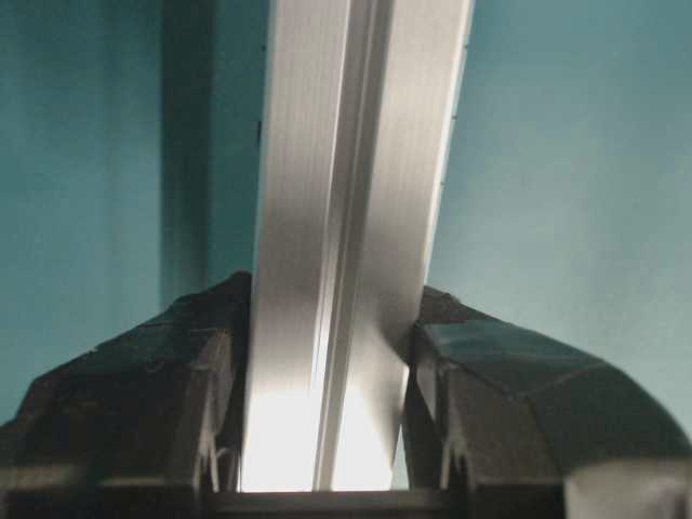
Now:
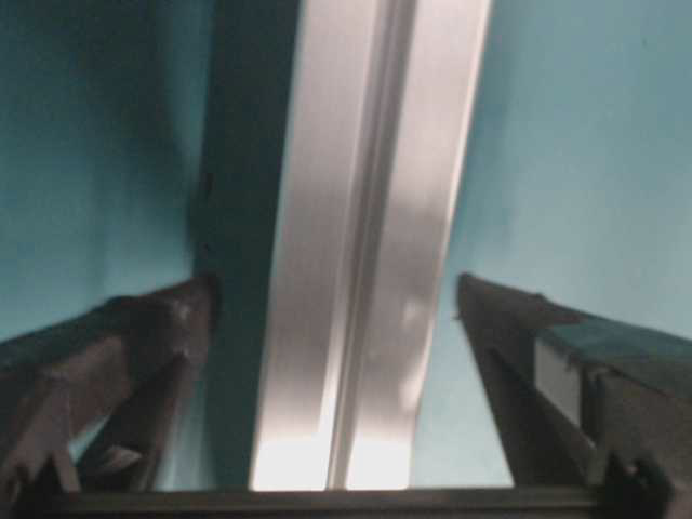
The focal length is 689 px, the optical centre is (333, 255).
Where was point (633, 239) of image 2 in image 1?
[634, 200]
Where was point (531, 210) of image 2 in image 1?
[546, 174]
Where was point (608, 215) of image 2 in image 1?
[613, 179]
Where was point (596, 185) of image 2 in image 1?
[604, 153]
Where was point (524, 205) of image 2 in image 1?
[540, 170]
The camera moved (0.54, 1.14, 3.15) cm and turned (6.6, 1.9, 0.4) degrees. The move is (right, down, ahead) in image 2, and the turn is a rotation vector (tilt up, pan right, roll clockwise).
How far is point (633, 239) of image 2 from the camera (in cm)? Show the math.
Match in image 1: (634, 200)
Lens distortion: small
Corrected for the turn = (634, 200) rotated by (-6.6, -1.9, -0.4) degrees = (606, 278)
Disparity in y = 278 − 239 = 39 px
Pixels from centre = 278 − 255 = 23 px
Depth = (focal length × move down − pixels from centre × move ahead) ÷ disparity = (689 × 1.14 − 23 × 3.15) ÷ 39 = (785.46 − 72.45) ÷ 39 = 713.01 ÷ 39 = 18.3 cm
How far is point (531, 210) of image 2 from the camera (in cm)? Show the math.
Match in image 1: (546, 174)
Lens distortion: small
Corrected for the turn = (546, 174) rotated by (-6.6, -1.9, -0.4) degrees = (520, 253)
Disparity in y = 253 − 210 = 43 px
Pixels from centre = 253 − 255 = -2 px
Depth = (focal length × move down − pixels from centre × move ahead) ÷ disparity = (689 × 1.14 − (-2) × 3.15) ÷ 43 = (785.46 − (-6.3)) ÷ 43 = 791.76 ÷ 43 = 18.4 cm
